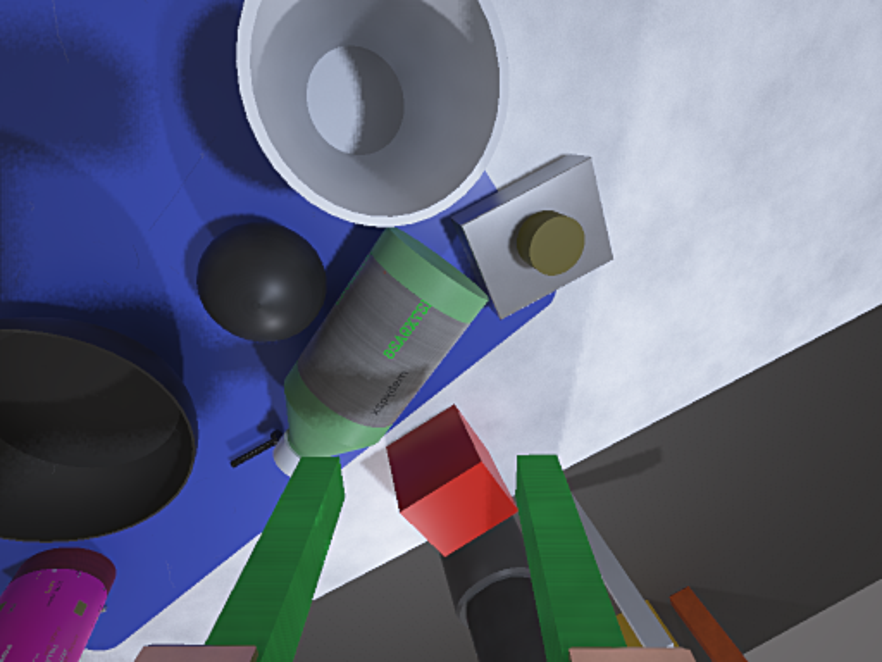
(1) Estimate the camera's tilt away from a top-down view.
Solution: approximately 30°
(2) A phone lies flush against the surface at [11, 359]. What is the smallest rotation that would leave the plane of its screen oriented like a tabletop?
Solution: approximately 0°
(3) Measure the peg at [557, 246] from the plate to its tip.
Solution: approximately 0.7 inches
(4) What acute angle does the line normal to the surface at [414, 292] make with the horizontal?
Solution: approximately 66°
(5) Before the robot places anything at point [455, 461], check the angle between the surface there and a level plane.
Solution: approximately 90°
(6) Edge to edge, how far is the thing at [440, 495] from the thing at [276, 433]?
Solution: approximately 2.7 inches
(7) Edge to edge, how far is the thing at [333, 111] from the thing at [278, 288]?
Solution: approximately 1.4 inches
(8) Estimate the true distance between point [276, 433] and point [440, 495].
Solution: approximately 4.3 inches
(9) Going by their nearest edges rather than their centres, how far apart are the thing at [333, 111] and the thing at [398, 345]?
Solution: approximately 0.9 inches
